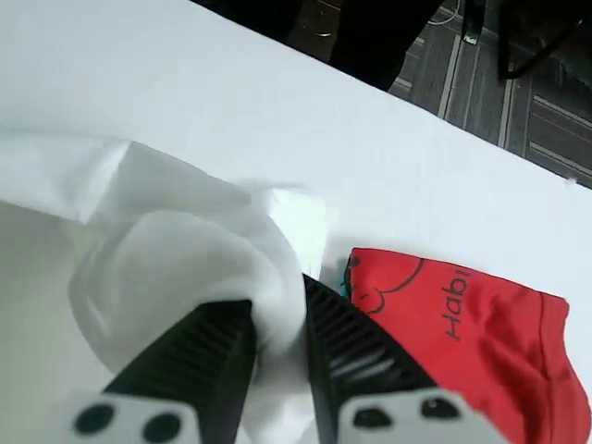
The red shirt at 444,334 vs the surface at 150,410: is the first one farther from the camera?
yes
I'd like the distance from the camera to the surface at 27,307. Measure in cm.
It's about 27.7 cm away.
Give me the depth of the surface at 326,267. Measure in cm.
33.8 cm or so.
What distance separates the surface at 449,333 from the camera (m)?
About 0.288 m.
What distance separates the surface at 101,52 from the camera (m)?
The surface at 101,52 sits about 0.364 m away.
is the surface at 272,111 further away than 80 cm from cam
no
